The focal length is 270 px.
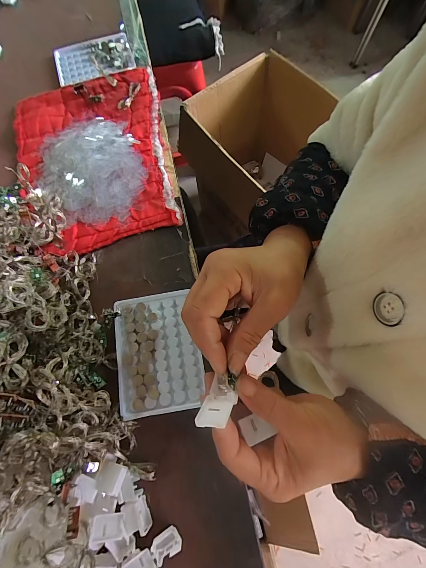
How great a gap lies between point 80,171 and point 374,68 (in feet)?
6.199

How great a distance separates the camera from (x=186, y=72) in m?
0.861

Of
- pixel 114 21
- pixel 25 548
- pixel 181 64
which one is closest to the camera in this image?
pixel 25 548

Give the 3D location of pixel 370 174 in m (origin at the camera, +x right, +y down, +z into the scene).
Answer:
(0.124, -0.087, 0.210)

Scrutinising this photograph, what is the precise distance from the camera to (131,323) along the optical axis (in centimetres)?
30.5

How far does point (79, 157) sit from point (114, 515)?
426 millimetres

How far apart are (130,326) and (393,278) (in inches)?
10.04

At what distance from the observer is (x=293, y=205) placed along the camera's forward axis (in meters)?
0.246

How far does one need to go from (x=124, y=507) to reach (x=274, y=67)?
1.053 meters

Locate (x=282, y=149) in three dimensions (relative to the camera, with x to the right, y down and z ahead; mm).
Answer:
(287, -555, 1095)

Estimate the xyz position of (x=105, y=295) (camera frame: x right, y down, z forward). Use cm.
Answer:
(-13.7, 1.5, 33.9)

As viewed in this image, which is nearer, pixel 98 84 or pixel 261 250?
pixel 261 250

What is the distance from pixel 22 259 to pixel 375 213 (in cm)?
35.7

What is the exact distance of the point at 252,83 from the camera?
799mm

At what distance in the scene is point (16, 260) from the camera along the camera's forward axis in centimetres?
30.7

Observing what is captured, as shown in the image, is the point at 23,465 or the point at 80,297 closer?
the point at 23,465

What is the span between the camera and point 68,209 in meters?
0.372

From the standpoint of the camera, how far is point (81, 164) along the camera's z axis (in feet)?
1.227

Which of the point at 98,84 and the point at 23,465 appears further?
the point at 98,84

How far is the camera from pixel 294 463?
0.188 meters

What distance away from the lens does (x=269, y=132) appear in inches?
39.86

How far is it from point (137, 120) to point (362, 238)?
1.269 ft

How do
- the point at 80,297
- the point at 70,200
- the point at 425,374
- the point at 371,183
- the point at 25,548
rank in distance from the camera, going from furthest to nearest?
1. the point at 70,200
2. the point at 80,297
3. the point at 25,548
4. the point at 371,183
5. the point at 425,374
